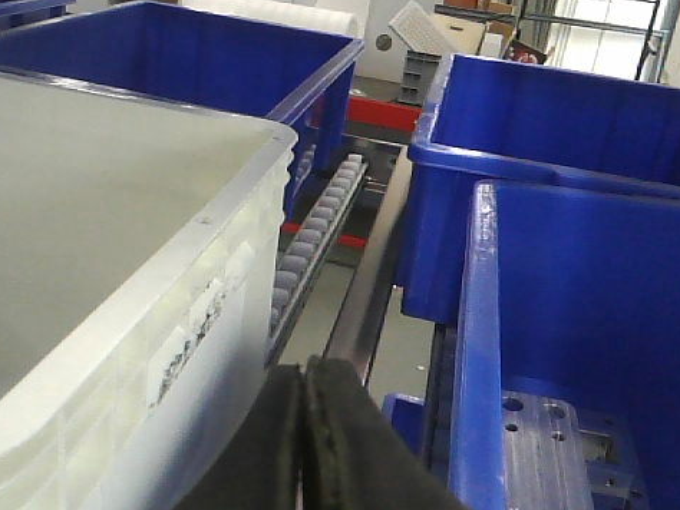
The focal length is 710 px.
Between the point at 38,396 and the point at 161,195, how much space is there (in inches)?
10.24

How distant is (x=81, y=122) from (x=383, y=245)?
0.400 metres

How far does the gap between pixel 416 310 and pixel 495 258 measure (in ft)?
0.760

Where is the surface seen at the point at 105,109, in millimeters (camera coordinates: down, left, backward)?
(-88, 141, -419)

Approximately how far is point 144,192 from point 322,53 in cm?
62.2

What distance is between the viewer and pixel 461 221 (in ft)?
2.086

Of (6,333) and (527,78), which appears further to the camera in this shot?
(527,78)

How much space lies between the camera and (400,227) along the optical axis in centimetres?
81.4

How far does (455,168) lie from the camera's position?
23.83 inches

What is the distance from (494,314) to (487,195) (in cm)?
18.3

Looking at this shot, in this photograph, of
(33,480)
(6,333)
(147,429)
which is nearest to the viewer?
(33,480)

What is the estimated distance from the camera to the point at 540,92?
3.186 ft

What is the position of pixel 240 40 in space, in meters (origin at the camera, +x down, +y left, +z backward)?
(-0.311, 0.144, -1.014)

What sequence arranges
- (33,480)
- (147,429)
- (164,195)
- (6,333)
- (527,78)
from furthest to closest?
(527,78) > (6,333) > (164,195) > (147,429) > (33,480)

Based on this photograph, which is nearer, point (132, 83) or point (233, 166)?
point (233, 166)

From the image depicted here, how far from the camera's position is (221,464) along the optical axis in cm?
8.5

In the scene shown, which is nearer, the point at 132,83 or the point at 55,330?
the point at 55,330

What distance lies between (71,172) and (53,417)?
28.7cm

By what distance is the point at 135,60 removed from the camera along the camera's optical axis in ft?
3.353

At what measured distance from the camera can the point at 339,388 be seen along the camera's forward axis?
10.9 centimetres

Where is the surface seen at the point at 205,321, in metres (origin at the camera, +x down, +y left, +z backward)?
(0.029, 0.057, -0.303)

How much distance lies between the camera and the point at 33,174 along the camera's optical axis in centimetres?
44.2

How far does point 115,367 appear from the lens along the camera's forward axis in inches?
8.42
